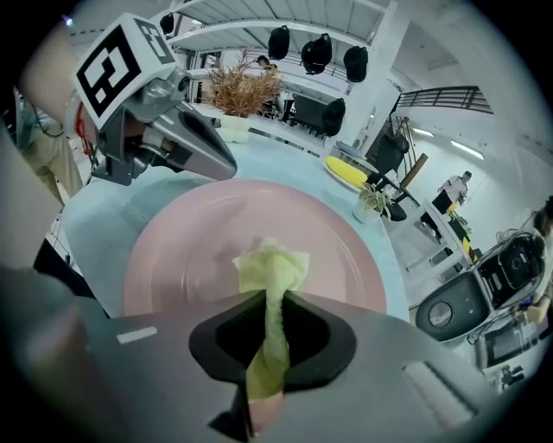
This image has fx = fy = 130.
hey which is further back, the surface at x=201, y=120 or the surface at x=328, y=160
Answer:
surface at x=328, y=160
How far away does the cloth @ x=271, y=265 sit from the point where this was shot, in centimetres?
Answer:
11
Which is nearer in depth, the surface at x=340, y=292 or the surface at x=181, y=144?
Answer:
surface at x=181, y=144
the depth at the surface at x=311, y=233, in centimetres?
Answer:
18
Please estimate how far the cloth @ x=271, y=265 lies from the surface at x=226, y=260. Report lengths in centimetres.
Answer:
5
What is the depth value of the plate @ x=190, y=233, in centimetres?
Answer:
12
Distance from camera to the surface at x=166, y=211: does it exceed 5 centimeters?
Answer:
yes
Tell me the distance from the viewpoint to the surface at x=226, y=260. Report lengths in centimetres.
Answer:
13
